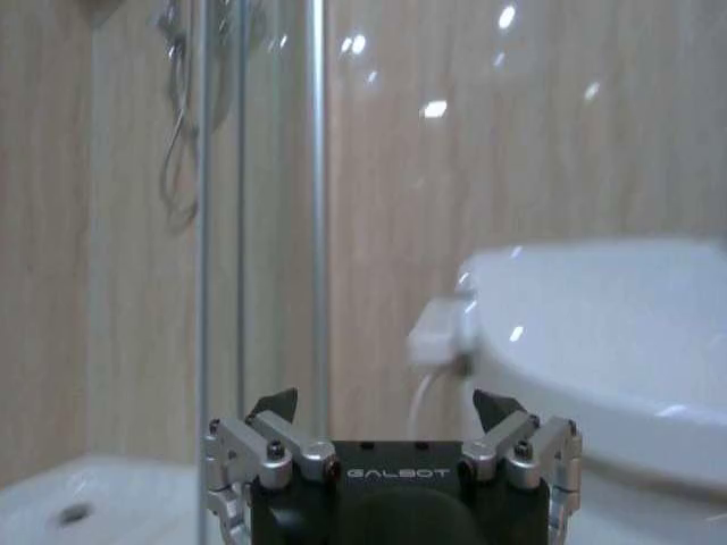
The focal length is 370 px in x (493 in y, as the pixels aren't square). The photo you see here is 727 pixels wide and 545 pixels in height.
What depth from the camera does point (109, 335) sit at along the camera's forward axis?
42.80 inches

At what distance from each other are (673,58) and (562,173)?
0.812ft

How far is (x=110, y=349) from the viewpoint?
1.084 m

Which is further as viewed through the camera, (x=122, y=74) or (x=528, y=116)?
(x=122, y=74)

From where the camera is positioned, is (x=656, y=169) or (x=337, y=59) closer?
(x=656, y=169)

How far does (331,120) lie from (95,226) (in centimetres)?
77.5

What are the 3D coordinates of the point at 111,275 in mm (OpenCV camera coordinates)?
(-765, -5, 1092)

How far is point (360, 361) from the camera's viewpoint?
0.924m

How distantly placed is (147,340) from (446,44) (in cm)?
100.5

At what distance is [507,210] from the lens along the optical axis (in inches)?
32.71

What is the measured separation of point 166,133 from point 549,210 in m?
1.025

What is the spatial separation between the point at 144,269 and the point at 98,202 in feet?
0.804

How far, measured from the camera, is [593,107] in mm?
773

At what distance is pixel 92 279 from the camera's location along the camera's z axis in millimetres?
1115

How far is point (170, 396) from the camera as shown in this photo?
102.0cm

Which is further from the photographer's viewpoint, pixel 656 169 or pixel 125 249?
pixel 125 249

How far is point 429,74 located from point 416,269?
13.98 inches

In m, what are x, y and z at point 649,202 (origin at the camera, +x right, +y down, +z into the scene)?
(0.570, -0.114, 0.742)

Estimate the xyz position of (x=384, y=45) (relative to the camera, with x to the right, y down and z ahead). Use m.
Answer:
(0.042, -0.439, 0.928)

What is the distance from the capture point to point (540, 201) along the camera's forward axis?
809mm

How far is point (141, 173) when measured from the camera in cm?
107.4
